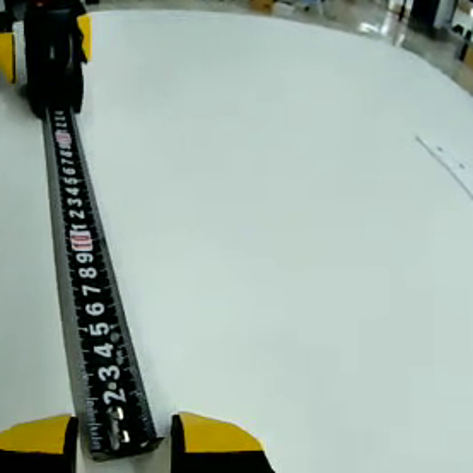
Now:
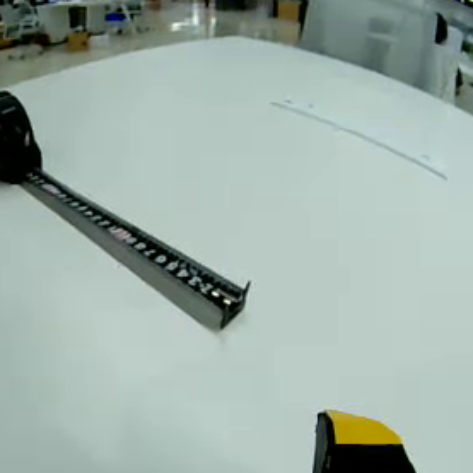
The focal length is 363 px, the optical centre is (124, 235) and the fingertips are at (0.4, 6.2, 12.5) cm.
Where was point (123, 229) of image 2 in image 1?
[90, 235]
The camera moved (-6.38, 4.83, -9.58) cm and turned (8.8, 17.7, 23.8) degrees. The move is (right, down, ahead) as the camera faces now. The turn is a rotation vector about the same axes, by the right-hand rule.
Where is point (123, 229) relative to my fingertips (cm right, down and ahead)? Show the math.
Match in image 1: (90, 235)
Lens distortion: small
With the camera's turn undone = (90, 235) rotated by (-8.8, -17.7, -23.8) degrees = (-13, 332)
Shift in x = -13 − 123 = -136 px
Pixels from centre = -13 − 124 = -137 px
Depth = (focal length × move right − pixels from centre × move ahead) / shift = (363 × (-6.38) − (-137) × (-9.58)) / (-136) = (-2315.94 − 1312.46) / (-136) = -3628.4 / (-136) = 26.7 cm
Right of the camera = (x − centre x) × depth / focal length = (123 − 124) × 26.7 / 363 = -0.1 cm
Down from the camera = (y − centre y) × depth / focal length = (229 − 235) × 26.7 / 363 = -0.4 cm
From the fingertips = (right, down, depth) − fingertips = (-0.1, -0.4, 26.7) − (0.4, 6.2, 12.5) = (-0.5, -6.6, 14.2) cm
Between the fingers? no
